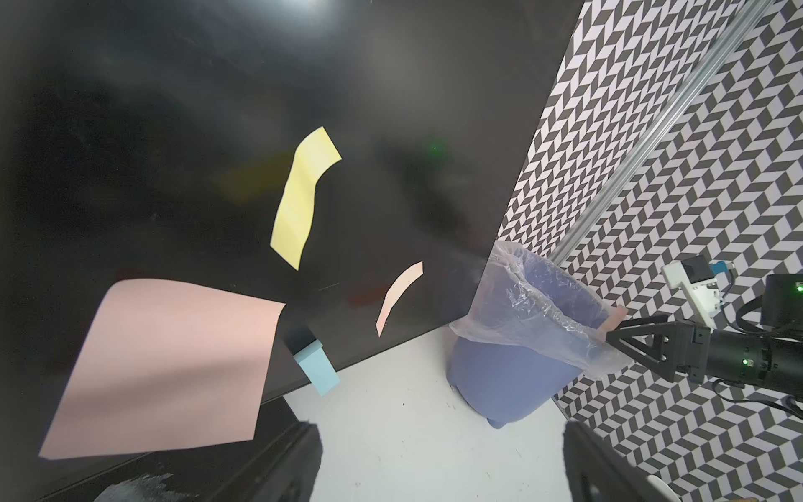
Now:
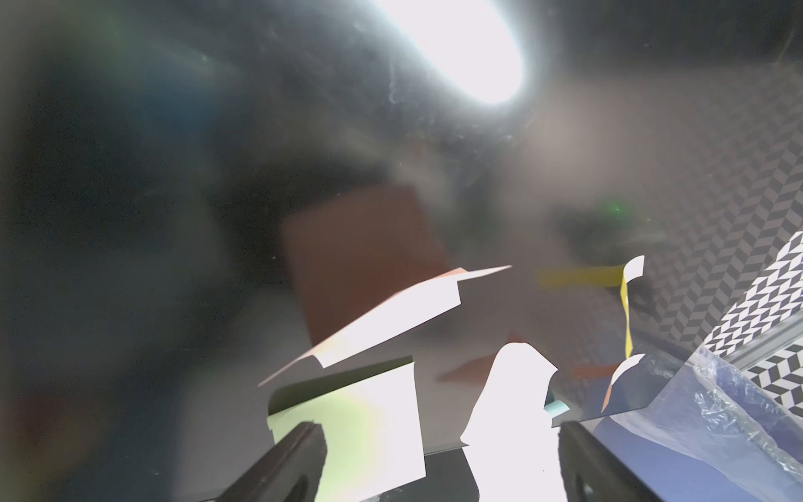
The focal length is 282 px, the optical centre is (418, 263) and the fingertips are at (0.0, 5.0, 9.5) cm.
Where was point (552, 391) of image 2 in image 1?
[309, 330]
